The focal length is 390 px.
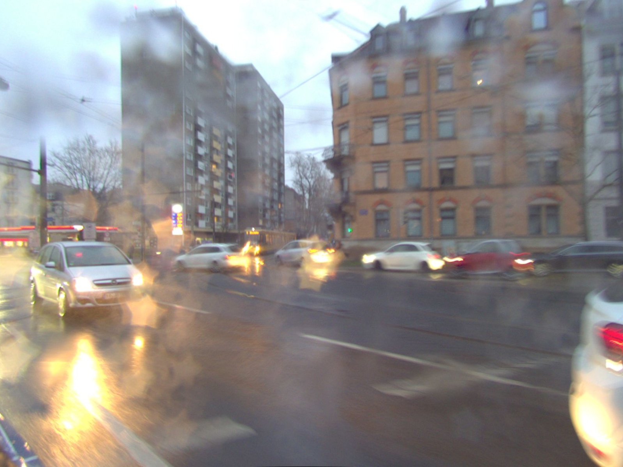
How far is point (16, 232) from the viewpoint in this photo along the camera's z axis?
64.4 m

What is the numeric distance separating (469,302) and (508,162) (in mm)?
21101

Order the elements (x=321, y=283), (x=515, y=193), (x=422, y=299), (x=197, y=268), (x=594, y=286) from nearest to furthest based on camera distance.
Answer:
(x=594, y=286) < (x=422, y=299) < (x=321, y=283) < (x=197, y=268) < (x=515, y=193)

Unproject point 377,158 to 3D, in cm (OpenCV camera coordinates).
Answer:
(498, -546, 2936)

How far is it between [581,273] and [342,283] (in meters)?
12.2

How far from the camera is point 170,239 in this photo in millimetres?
69783

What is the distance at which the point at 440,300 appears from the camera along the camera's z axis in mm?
9715

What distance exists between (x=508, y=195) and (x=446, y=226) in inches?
177

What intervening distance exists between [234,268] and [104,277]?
10.8m

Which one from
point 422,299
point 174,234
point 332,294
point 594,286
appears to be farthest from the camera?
point 174,234

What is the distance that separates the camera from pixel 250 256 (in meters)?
20.2

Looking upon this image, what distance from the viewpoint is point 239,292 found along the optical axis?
12.4 metres

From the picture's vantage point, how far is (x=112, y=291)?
352 inches

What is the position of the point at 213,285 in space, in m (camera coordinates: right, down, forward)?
(-3.76, 1.93, 14.87)

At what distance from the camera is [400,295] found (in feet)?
35.0

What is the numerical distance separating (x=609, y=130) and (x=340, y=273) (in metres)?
20.6

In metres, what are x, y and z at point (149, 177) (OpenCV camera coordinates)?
(-29.73, -10.03, 70.97)

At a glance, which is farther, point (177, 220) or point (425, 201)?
point (177, 220)

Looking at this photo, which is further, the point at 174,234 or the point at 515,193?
the point at 174,234

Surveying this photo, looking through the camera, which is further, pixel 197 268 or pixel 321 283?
pixel 197 268

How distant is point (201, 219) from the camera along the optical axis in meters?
76.2

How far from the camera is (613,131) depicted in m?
25.5

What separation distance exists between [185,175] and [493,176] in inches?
2217
